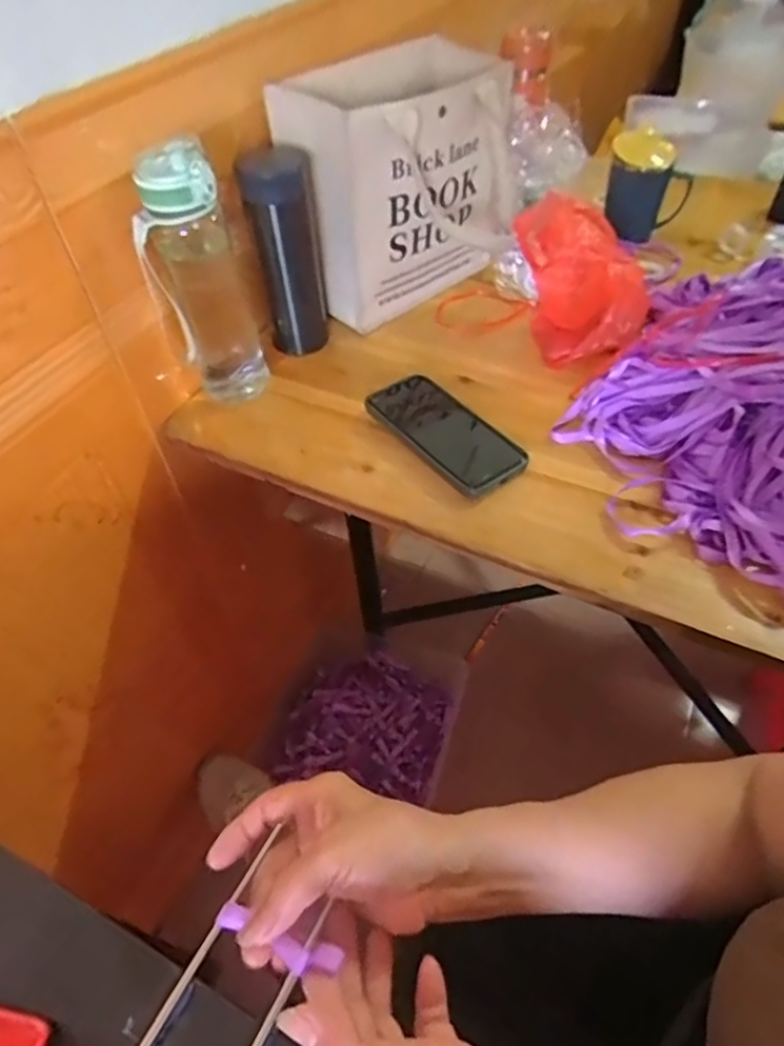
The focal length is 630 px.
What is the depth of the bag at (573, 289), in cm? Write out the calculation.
Edges: (556, 191), (599, 354)
Physical span ≈ 17.8 cm
Apparent span = √((599 − 556)² + (354 − 191)²) = 169 px
Distance from the camera = focal length × physical span ÷ apparent span = 630 × 17.8 ÷ 169 = 66.4 cm
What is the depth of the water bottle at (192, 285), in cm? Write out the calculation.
Edges: (156, 146), (228, 400)
Physical span ≈ 24.5 cm
Apparent span = √((228 − 156)² + (400 − 146)²) = 264 px
Distance from the camera = focal length × physical span ÷ apparent span = 630 × 24.5 ÷ 264 = 58.5 cm
